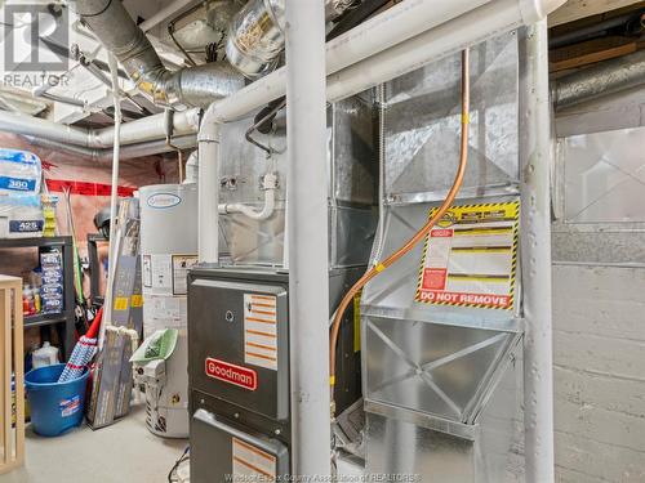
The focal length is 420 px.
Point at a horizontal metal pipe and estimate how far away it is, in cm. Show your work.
Position in the image: (124, 151)
Edges: (25, 138), (196, 144)
Size in pixels = √((196 - 25)² + (144 - 138)²) = 171 px
Real size ≈ 124.3 cm
Depth = focal length · real size / size in pixels = 420 · 124.3 / 171 = 305.3 cm
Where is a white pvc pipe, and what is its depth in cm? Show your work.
Position in the image: (114, 196)
Edges: (101, 340), (114, 57)
Size in pixels = √((114 - 101)² + (340 - 57)²) = 283 px
Real size ≈ 158.7 cm
Depth = focal length · real size / size in pixels = 420 · 158.7 / 283 = 235.5 cm
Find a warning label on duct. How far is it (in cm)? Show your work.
Position in the image: (471, 256)
Edges: (440, 304), (511, 201)
Size in pixels = √((511 - 440)² + (304 - 201)²) = 125 px
Real size ≈ 40.8 cm
Depth = focal length · real size / size in pixels = 420 · 40.8 / 125 = 137.1 cm
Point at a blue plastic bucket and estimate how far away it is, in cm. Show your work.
Position in the image: (54, 399)
Edges: (49, 366), (59, 433)
Size in pixels = √((59 - 49)² + (433 - 366)²) = 68 px
Real size ≈ 36.2 cm
Depth = focal length · real size / size in pixels = 420 · 36.2 / 68 = 223.6 cm
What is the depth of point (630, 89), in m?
1.634
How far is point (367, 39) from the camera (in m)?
1.115
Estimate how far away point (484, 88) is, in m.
1.387
